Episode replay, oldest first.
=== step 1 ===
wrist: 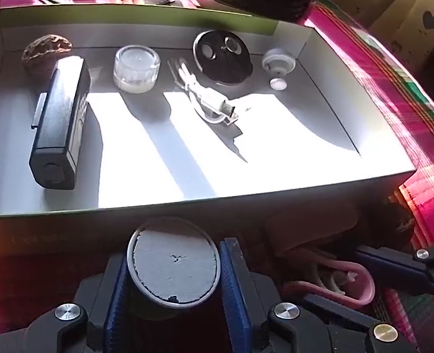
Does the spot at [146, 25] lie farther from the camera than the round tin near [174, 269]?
yes
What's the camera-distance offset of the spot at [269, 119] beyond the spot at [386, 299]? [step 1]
1.9in
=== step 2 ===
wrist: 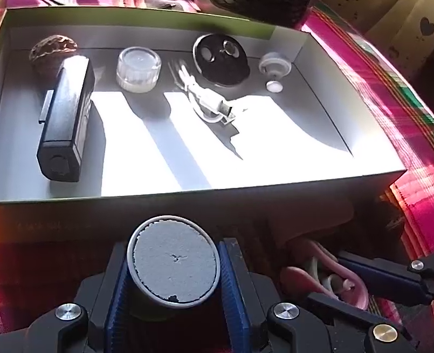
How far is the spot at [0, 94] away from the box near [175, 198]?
5.0in
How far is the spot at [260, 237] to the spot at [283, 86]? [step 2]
5.4in
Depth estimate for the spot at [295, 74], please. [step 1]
10.1in
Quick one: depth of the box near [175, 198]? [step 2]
5.0in
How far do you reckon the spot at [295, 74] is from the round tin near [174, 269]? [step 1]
8.0in
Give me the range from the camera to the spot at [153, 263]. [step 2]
4.1in
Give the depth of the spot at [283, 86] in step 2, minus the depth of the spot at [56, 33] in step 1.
2.9in
